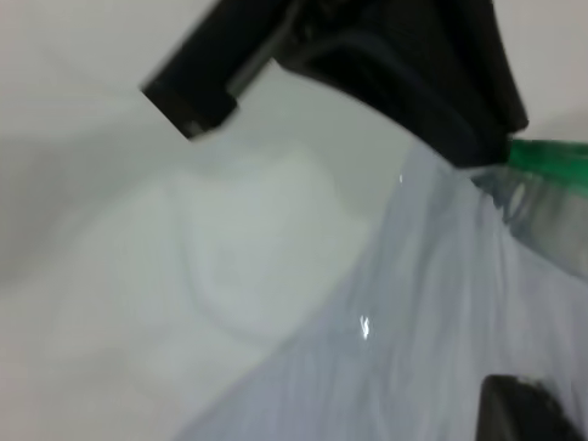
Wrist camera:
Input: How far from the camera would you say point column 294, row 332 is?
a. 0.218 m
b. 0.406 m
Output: b. 0.406 m
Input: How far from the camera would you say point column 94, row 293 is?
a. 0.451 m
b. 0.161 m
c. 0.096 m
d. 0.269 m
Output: a. 0.451 m
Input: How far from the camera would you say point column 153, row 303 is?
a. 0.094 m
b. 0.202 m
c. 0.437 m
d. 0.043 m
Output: c. 0.437 m
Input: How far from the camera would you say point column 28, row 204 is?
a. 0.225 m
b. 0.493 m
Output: b. 0.493 m
